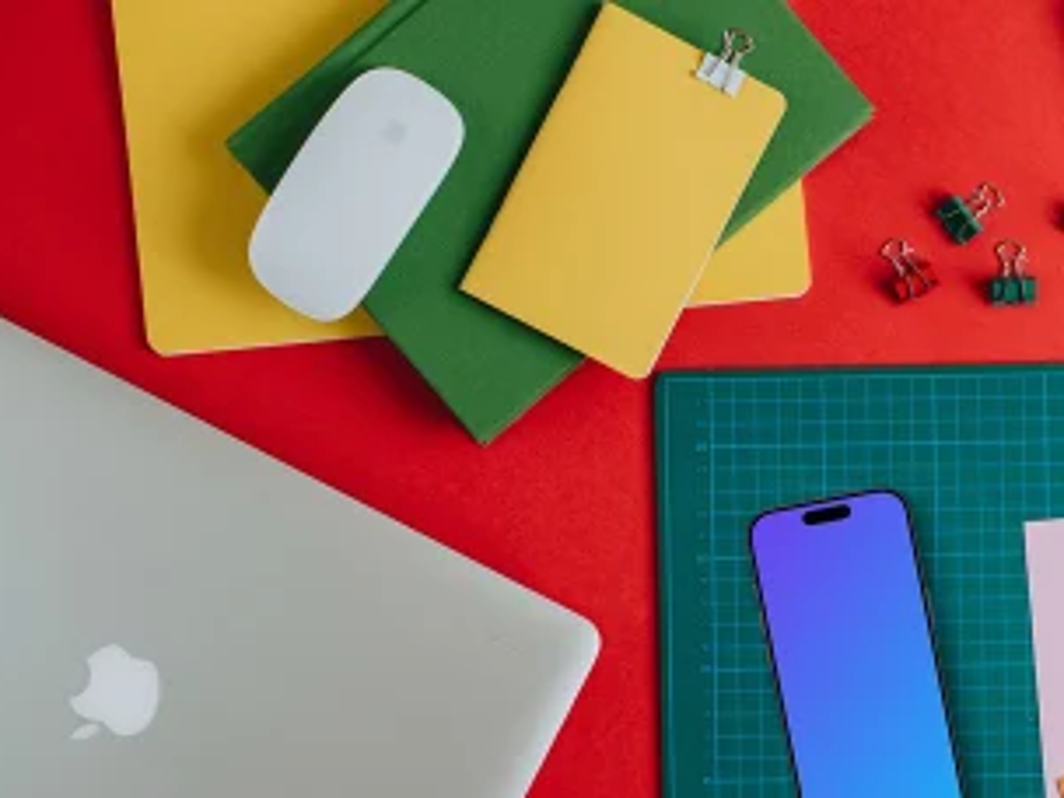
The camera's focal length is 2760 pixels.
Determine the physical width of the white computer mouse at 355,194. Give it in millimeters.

56mm

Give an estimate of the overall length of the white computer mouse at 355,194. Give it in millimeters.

111mm

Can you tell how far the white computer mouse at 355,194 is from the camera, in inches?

46.1in

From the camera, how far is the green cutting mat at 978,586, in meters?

1.226m

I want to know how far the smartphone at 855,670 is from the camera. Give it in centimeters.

122.4cm

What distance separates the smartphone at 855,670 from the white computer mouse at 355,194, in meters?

0.299m

